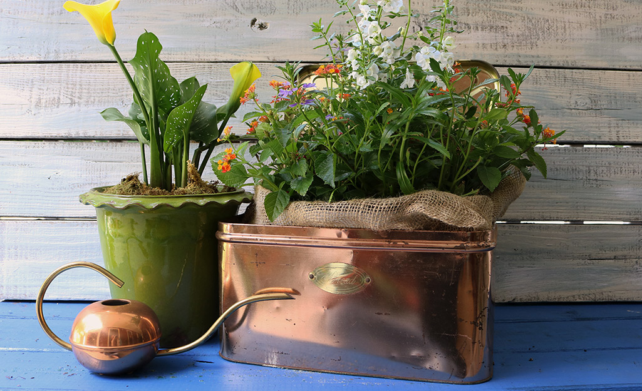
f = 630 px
**Tell me the distance between the camera and the copper bread box. Use metres.**
Approximately 0.749m.

**How far does the scalloped pot rim lie from the point of view of this shot? Use metres.**
Approximately 0.819m.

**Camera distance of the point at (x=20, y=157)? Use metres.**
Approximately 1.114m.

